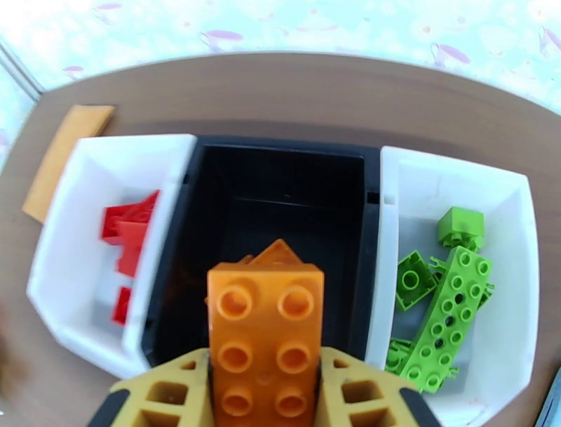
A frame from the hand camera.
### At which pixel can you see any red bricks, and how far away, in cm?
(130, 232), 19.8 cm

### Report the depth value at point (412, 313).
approx. 19.2 cm

### At which pixel can you see a white bin, and how far away, in cm?
(84, 211), 21.9 cm

### Camera-to-point (323, 267) range?
approx. 22.0 cm

### What is the direct line distance between point (438, 156) and the black bin at (281, 145)?
approx. 9.9 cm

### Give the pixel coordinates of any green bricks.
(442, 315)

